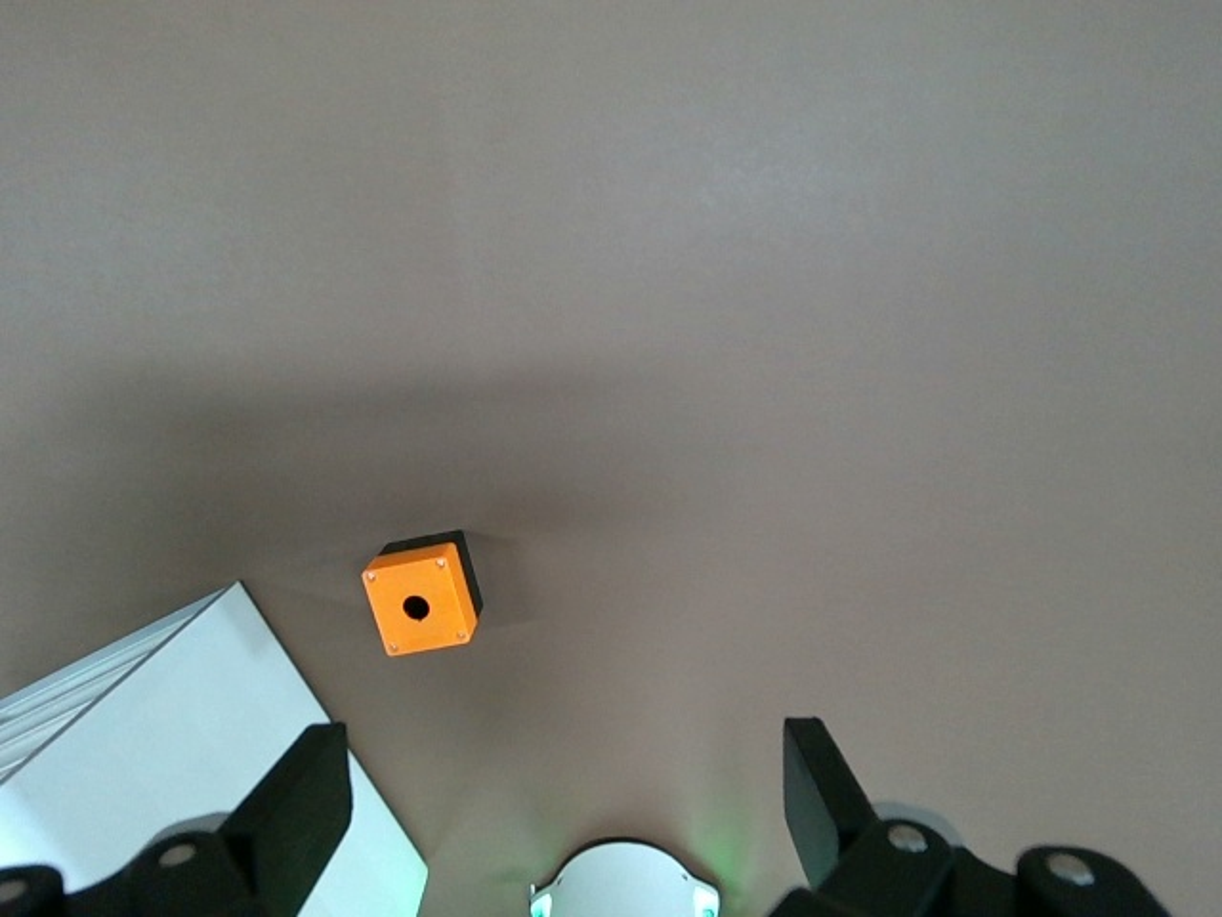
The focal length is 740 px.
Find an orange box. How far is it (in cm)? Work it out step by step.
Position in the image: (422, 587)
Opposite edges: (409, 539), (436, 648)
Span in pixels = √((436 - 409)² + (648 - 539)²) = 112 px
Physical span ≈ 9.6 cm
Depth = focal length · physical span / span in pixels = 740 · 9.6 / 112 = 63.4 cm
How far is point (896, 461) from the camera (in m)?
0.62
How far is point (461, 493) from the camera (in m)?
0.64
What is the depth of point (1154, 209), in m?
0.56
